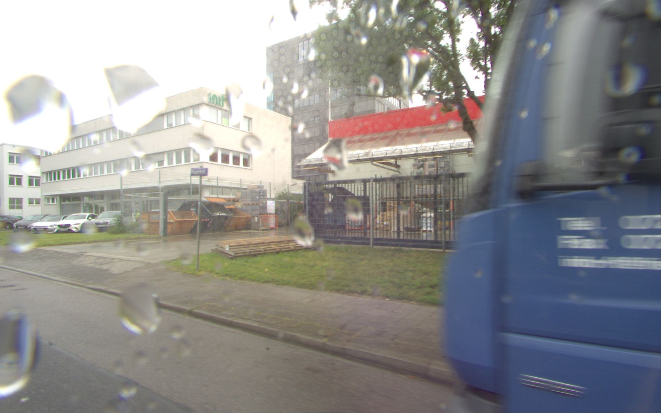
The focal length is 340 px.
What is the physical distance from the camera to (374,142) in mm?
27605

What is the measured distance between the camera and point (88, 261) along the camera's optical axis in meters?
11.3

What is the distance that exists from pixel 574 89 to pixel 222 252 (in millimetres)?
10829

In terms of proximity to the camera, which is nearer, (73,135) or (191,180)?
(191,180)

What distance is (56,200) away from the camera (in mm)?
47645

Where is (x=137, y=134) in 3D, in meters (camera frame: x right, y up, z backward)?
(-20.91, 8.18, -36.65)

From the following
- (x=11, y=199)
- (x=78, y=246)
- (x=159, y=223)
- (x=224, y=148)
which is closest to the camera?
(x=78, y=246)

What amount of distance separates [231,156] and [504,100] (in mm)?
34334

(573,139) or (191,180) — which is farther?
(191,180)

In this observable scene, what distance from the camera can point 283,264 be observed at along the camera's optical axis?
911 cm

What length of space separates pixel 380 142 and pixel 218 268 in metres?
21.1

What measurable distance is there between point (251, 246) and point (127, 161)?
34233mm

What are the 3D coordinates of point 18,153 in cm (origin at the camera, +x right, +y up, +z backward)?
(-5328, 976, -5769)

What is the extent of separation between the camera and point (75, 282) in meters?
8.27

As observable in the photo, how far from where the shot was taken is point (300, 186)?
141 feet

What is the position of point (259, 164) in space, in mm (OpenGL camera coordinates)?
(-7706, 5023, -36586)

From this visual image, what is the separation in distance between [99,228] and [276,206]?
43.7 ft

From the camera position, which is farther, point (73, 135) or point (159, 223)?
point (73, 135)

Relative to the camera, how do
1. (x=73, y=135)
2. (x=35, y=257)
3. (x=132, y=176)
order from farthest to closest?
(x=73, y=135) > (x=132, y=176) > (x=35, y=257)

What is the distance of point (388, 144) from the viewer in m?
24.4

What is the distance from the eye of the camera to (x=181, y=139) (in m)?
32.3

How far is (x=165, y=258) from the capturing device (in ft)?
36.5

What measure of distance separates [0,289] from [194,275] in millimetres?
3865
